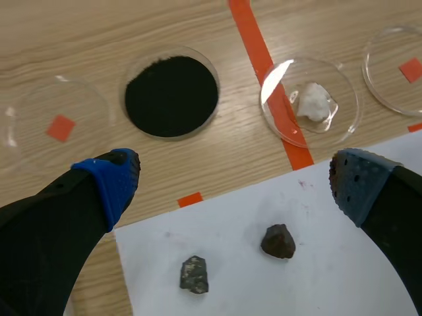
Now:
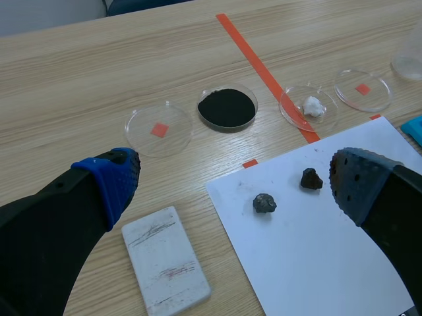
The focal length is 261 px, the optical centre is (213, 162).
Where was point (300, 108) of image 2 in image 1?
[293, 102]
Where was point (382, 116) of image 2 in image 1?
out of view
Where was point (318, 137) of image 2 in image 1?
[311, 160]
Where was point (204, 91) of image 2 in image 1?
[142, 59]
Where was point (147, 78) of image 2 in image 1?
[54, 27]
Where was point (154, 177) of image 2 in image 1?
hidden
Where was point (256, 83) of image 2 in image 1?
[230, 48]
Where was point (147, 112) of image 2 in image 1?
[46, 93]
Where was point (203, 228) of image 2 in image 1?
[101, 301]
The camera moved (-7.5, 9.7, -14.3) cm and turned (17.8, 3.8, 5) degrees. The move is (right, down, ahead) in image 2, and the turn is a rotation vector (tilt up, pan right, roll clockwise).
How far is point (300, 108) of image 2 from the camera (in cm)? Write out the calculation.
In image 1: (293, 102)
Lens distortion: small
Without the rotation = (293, 102) rotated by (-17.8, -3.8, -5) degrees = (271, 179)
Parallax in y = 179 - 108 = 71 px
Pixels from centre = 179 - 162 = 17 px
Depth = (focal length × move down - pixels from centre × move ahead) / parallax = (261 × 9.7 - 17 × (-14.3)) / 71 = (2531.7 - (-243.1)) / 71 = 2774.8 / 71 = 39.1 cm
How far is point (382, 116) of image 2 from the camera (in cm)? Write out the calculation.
In image 1: out of view, so can't triangulate
Estimated depth ≈ 39.2 cm
